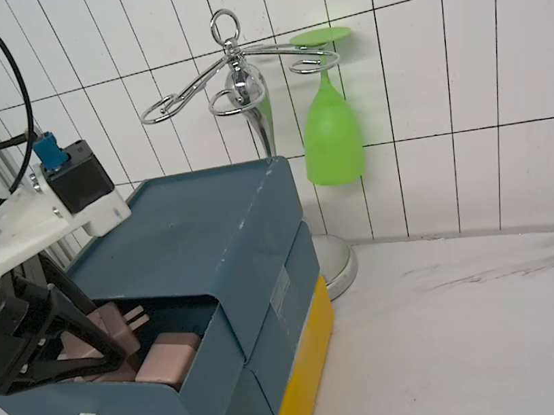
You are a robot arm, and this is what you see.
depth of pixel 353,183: 28 inches
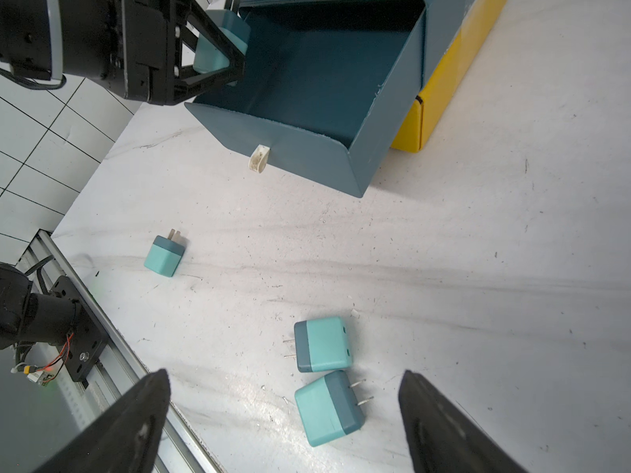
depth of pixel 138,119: 22 inches
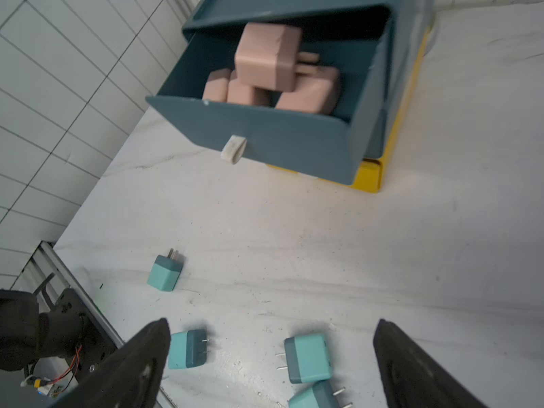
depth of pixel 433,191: 11 inches
